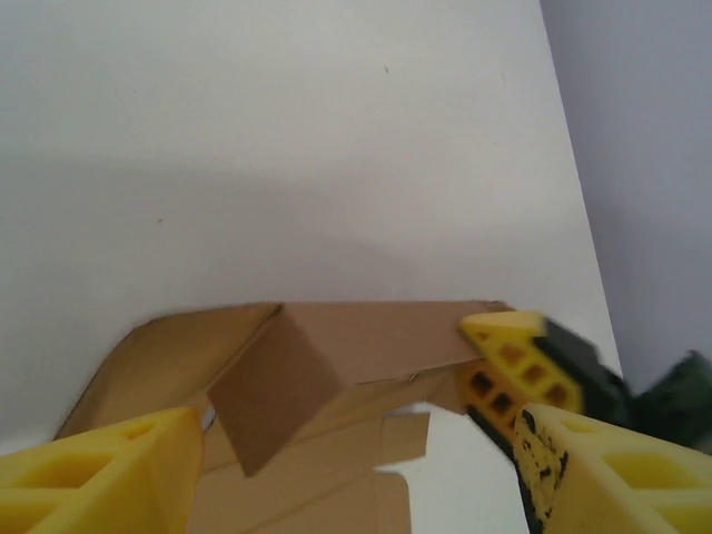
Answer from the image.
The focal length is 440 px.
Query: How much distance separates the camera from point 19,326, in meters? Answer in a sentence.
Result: Point 19,326 has a depth from the camera of 0.175 meters.
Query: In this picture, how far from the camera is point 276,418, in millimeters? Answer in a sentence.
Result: From the viewpoint of this photo, point 276,418 is 137 millimeters away.
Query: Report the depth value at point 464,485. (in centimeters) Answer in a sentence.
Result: The distance between the lens and point 464,485 is 35.2 centimeters.
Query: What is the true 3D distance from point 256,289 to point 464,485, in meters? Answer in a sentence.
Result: Point 256,289 and point 464,485 are 0.243 meters apart.
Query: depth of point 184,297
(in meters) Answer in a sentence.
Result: The camera is separated from point 184,297 by 0.221 meters.
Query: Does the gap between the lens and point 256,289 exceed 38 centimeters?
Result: No.
